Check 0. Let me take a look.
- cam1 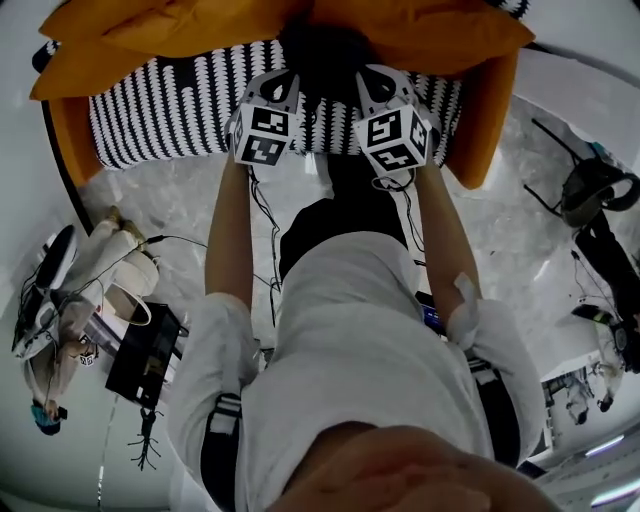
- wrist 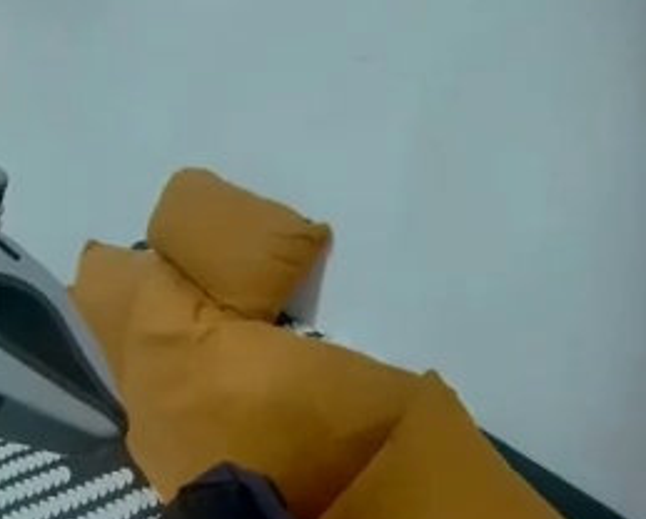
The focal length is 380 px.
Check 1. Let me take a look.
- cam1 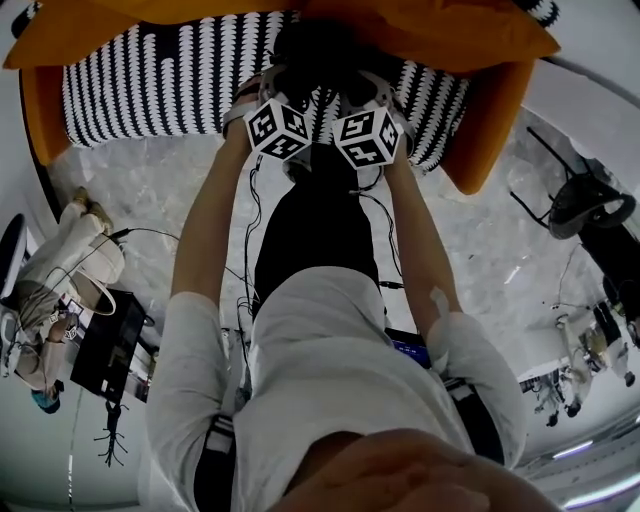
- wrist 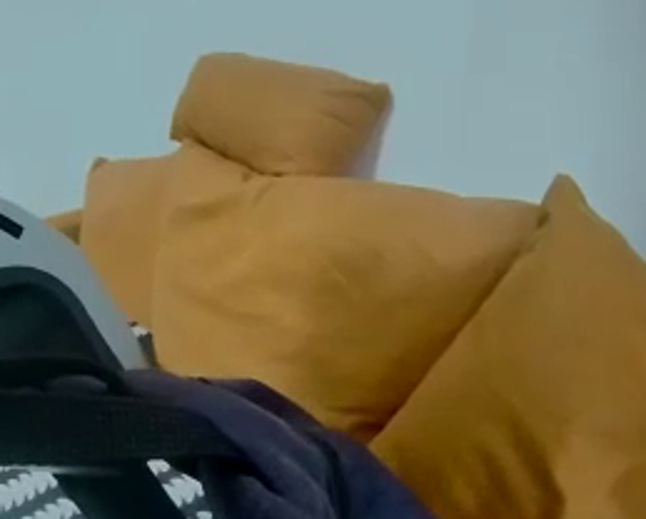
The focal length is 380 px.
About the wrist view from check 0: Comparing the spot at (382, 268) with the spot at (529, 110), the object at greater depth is the spot at (382, 268).
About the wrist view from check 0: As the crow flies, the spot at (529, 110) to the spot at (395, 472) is 320 mm.
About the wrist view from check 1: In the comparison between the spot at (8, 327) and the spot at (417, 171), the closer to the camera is the spot at (8, 327).
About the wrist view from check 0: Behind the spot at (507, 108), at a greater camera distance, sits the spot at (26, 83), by 941 mm.
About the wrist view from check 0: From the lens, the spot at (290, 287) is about 501 mm away.
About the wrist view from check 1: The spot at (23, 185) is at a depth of 1298 mm.
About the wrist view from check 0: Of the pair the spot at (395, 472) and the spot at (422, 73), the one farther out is the spot at (422, 73).
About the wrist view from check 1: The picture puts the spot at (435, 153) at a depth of 444 mm.
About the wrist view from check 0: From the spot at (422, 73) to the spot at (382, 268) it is 213 mm.
